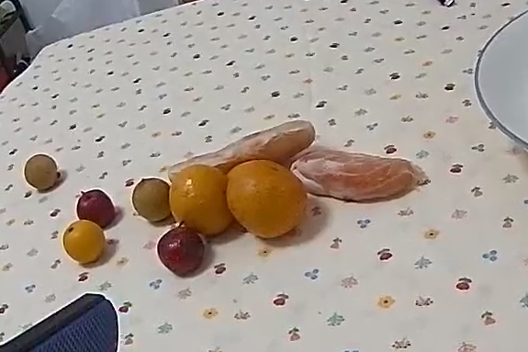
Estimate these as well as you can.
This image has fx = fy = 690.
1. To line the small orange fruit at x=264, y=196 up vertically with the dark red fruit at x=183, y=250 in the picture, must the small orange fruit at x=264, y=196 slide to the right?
no
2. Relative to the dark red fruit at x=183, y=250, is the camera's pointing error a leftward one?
no
